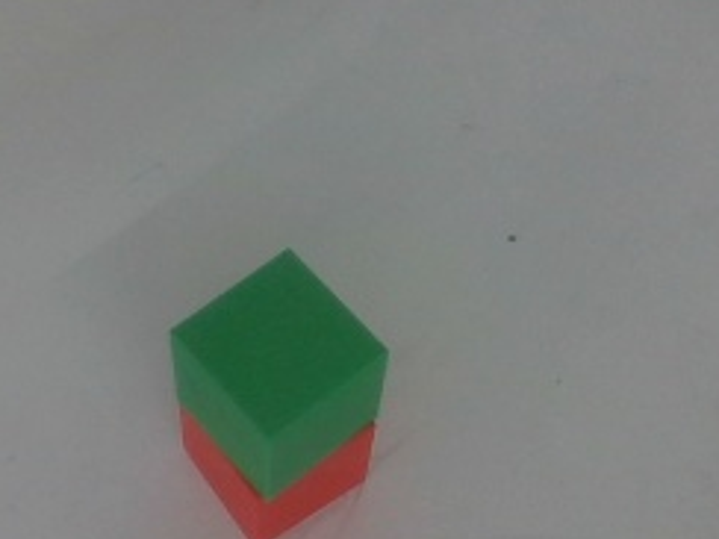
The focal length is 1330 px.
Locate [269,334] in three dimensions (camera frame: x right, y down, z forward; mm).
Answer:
(-28, 20, 418)

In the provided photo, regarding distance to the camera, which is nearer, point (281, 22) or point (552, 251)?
point (552, 251)

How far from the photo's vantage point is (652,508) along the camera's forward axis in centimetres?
50.8

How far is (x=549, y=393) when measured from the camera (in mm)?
536

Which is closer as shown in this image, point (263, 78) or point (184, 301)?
point (184, 301)

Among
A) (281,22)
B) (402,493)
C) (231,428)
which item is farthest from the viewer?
(281,22)

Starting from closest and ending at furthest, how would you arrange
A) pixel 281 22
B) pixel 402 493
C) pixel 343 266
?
1. pixel 402 493
2. pixel 343 266
3. pixel 281 22

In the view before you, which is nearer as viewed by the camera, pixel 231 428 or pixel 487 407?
pixel 231 428

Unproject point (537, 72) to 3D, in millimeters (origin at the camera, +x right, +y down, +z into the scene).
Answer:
(83, -92, 633)

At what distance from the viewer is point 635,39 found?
0.641 meters

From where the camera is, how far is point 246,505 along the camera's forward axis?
469 millimetres

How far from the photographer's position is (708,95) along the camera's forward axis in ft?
2.035

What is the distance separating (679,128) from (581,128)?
4.3 cm

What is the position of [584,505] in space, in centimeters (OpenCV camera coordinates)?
(8.5, 9.0, 50.9)

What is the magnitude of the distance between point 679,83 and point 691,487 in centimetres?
20.4

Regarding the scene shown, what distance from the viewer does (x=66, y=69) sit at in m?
0.633

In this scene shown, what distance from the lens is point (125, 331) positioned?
549mm

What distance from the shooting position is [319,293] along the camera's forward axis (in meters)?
0.427

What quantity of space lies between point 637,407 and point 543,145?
137 millimetres

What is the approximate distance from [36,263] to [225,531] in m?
0.152

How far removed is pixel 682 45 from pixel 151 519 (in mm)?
334

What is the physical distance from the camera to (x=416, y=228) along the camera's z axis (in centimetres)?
58.3

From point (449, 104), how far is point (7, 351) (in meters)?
0.231
